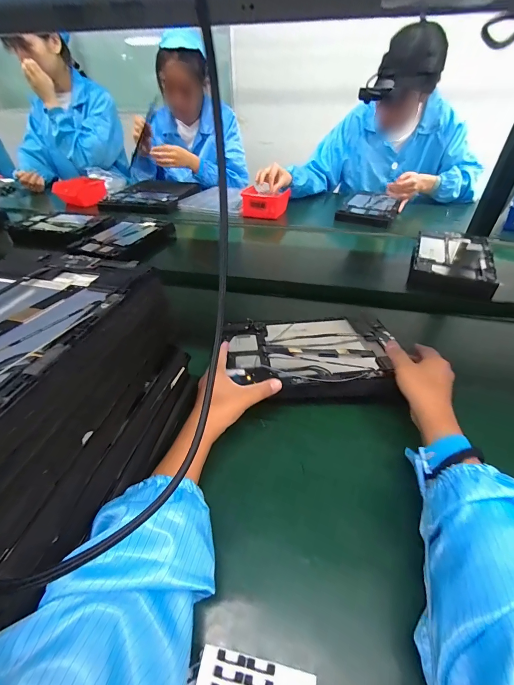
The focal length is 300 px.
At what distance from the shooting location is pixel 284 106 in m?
1.811

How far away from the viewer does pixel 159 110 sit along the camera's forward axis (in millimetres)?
1170

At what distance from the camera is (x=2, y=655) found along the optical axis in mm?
165

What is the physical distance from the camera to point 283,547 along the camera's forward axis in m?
0.264

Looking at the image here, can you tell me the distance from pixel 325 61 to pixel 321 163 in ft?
3.447

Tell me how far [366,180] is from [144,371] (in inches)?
44.40

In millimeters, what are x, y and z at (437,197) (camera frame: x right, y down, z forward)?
(567, -458, 944)

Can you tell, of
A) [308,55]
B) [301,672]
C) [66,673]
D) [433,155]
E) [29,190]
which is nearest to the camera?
[66,673]

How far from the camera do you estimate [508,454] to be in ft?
1.269

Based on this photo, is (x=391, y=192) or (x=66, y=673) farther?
(x=391, y=192)

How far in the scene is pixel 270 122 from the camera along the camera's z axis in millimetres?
1860

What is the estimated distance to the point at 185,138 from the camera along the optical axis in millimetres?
1223

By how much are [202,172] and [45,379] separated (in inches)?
47.18

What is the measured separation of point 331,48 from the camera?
1598 mm

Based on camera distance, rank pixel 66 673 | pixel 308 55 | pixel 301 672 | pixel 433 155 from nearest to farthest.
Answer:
pixel 66 673, pixel 301 672, pixel 433 155, pixel 308 55

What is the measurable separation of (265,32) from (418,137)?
1236mm

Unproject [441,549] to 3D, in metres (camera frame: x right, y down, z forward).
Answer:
(0.136, 0.153, 0.221)

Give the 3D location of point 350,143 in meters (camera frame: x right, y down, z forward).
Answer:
(0.329, -0.700, 1.054)

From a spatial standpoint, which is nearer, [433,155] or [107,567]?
[107,567]

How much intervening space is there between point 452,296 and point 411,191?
1.492 feet

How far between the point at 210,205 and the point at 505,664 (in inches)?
44.02

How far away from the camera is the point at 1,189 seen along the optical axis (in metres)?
1.165

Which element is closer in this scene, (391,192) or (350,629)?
(350,629)
